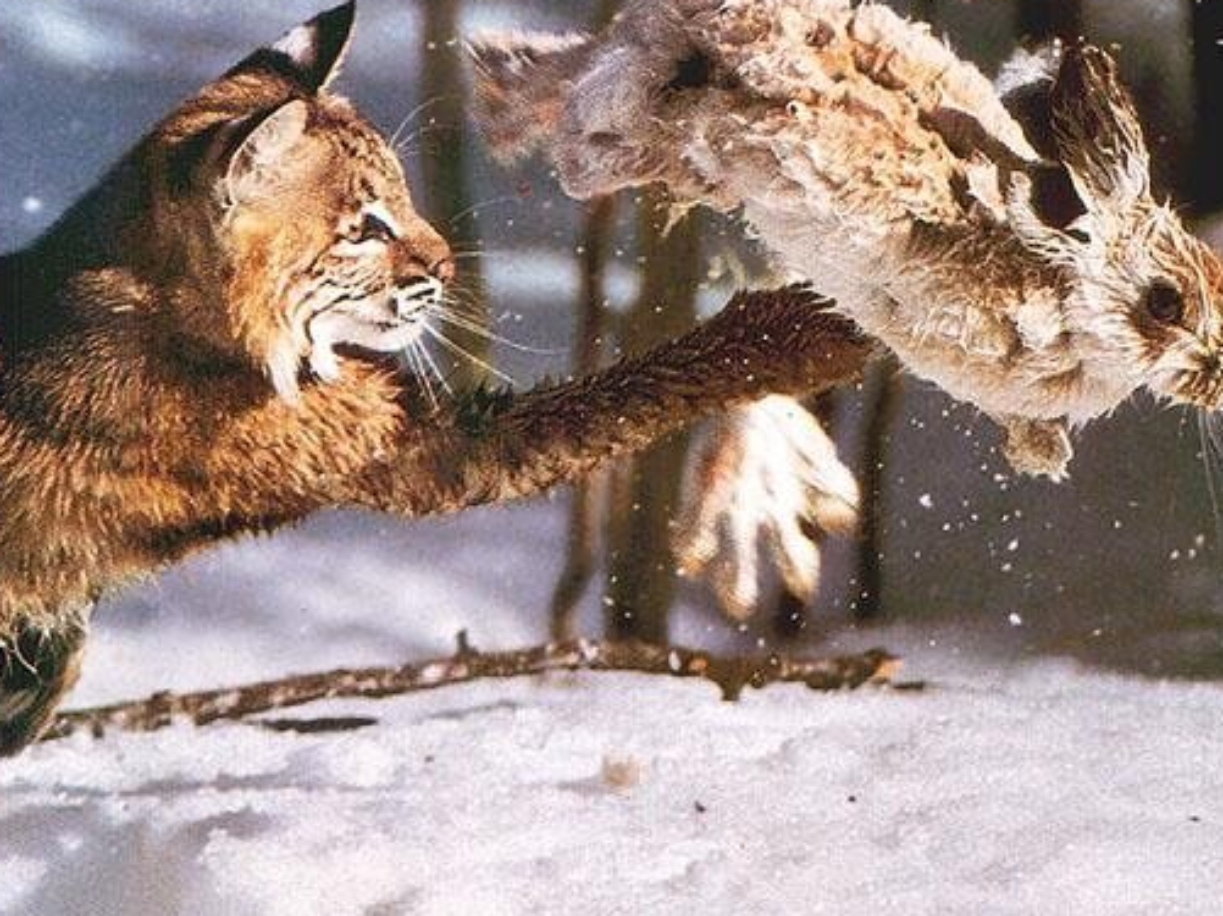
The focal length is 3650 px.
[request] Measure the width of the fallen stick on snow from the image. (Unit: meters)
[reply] 0.02 meters
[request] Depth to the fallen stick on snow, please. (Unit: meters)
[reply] 2.32 meters
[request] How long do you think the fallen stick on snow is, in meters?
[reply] 0.53 meters
